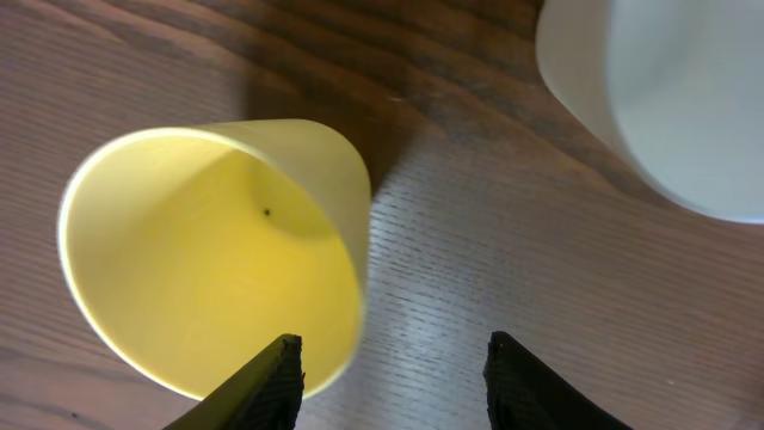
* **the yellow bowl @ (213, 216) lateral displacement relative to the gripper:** Left 0.063 metres
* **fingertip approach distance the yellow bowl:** 0.058 metres
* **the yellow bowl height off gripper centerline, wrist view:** Up 0.009 metres
